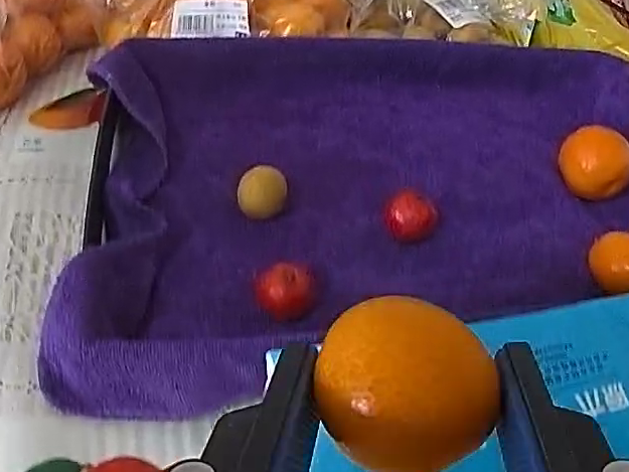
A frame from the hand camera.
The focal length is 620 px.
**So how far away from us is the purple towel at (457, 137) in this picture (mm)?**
372 mm.

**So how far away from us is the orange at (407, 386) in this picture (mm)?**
100 mm.

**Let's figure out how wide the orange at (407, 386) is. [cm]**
I'd put it at 3.1 cm.

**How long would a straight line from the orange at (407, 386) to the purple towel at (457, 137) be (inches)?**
I get 11.1 in.

